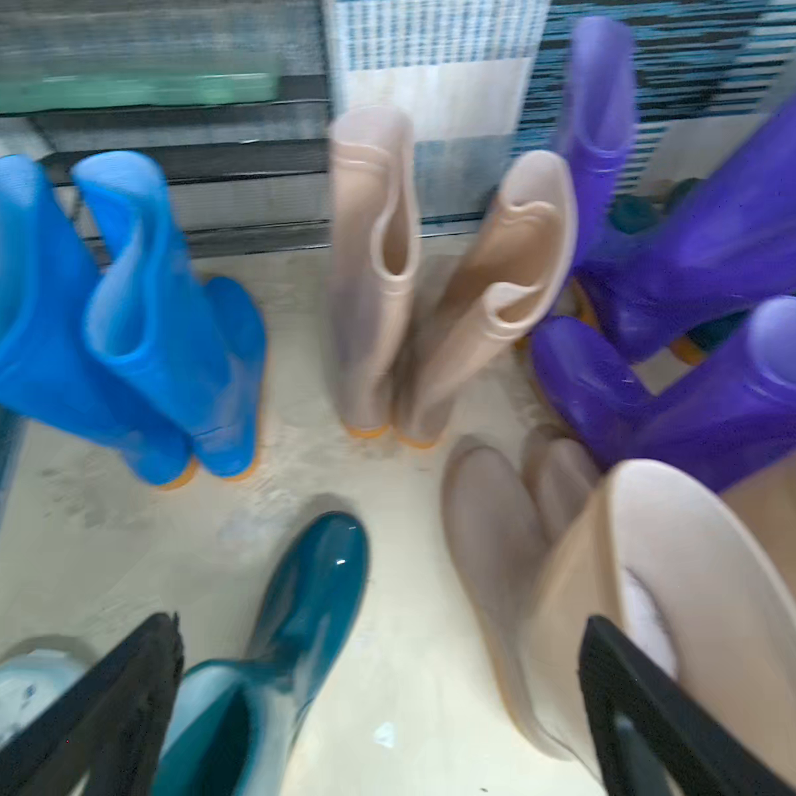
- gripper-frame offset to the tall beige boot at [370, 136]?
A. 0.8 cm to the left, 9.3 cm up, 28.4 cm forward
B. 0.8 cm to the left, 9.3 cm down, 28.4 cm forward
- A.
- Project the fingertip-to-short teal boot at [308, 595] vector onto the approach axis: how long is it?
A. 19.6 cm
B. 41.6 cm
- A.
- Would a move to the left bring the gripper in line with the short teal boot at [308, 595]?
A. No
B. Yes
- B.
